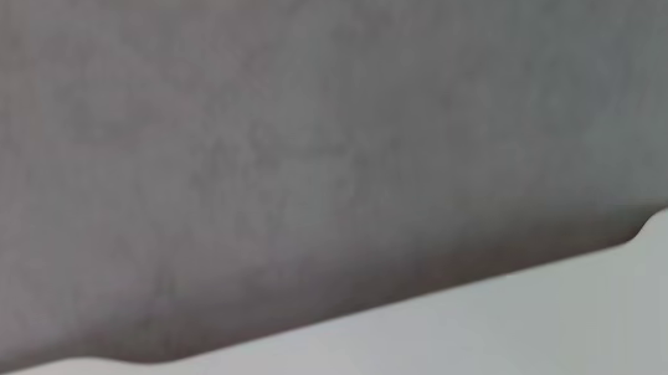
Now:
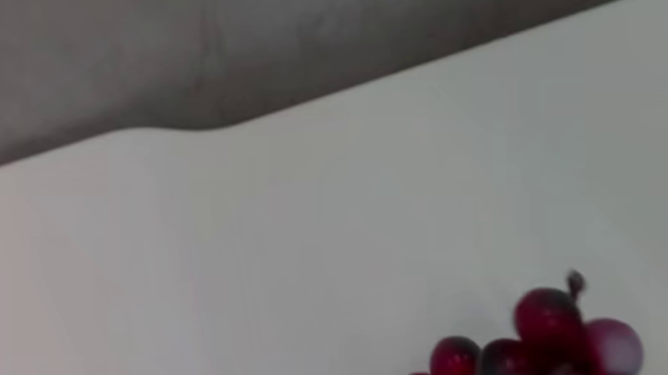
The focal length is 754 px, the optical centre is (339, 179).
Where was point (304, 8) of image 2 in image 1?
[242, 247]
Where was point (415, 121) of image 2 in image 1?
[331, 355]
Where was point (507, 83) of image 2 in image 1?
[413, 326]
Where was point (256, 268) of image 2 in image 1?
out of view
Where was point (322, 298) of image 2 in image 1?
out of view
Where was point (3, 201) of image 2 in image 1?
out of view
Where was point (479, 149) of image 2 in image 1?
out of view
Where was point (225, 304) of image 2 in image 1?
out of view
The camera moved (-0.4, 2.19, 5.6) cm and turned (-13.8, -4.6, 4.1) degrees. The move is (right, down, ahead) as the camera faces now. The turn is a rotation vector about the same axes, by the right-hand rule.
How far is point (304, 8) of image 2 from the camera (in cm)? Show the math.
In image 1: (242, 247)
Lens distortion: small
Without the rotation = (242, 247) rotated by (13.8, 4.6, -4.1) degrees = (301, 69)
Parallax in y = 69 - 8 = 61 px
Pixels from centre = 69 - 179 = -110 px
Depth = (focal length * move down - pixels from centre * move ahead) / parallax = (754 * 2.19 - (-110) * 5.6) / 61 = (1651.26 - (-616)) / 61 = 2267.26 / 61 = 37.2 cm
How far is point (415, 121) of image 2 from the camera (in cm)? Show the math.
In image 1: (331, 355)
Lens distortion: small
Without the rotation = (331, 355) rotated by (13.8, 4.6, -4.1) degrees = (397, 169)
Parallax in y = 169 - 121 = 48 px
Pixels from centre = 169 - 179 = -10 px
Depth = (focal length * move down - pixels from centre * move ahead) / parallax = (754 * 2.19 - (-10) * 5.6) / 48 = (1651.26 - (-56)) / 48 = 1707.26 / 48 = 35.6 cm
